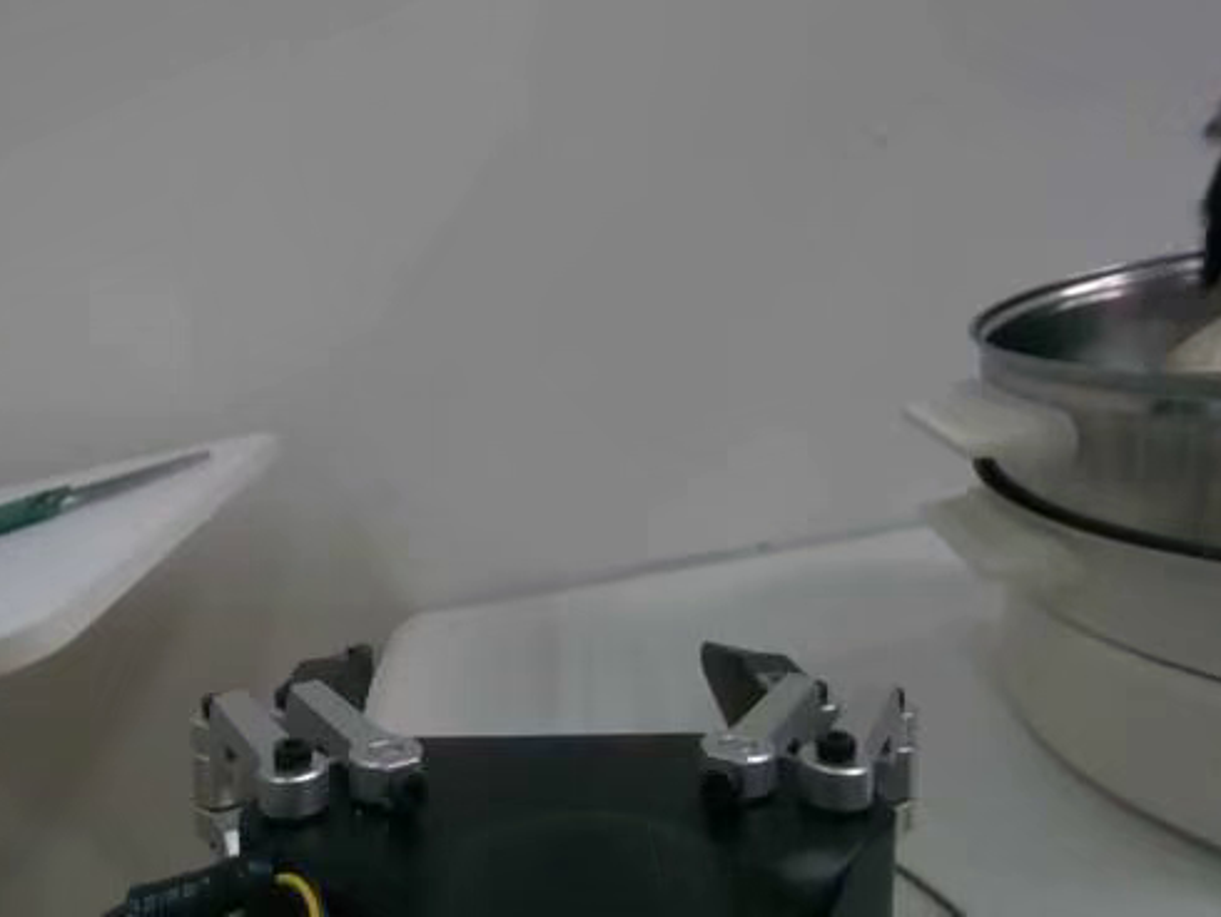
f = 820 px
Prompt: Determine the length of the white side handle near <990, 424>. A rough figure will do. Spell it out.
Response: Seventy millimetres

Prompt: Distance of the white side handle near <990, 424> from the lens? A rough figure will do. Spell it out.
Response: Three hundred sixty-three millimetres

